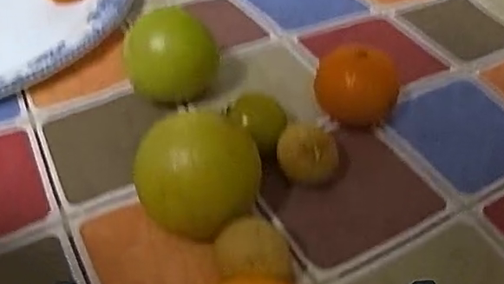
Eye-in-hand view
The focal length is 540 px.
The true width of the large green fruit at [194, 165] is 4.8 centimeters.
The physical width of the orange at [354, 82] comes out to 4.1 centimeters.
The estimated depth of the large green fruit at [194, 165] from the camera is 19.1 centimeters.
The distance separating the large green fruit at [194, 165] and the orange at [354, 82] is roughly 9.3 centimeters.
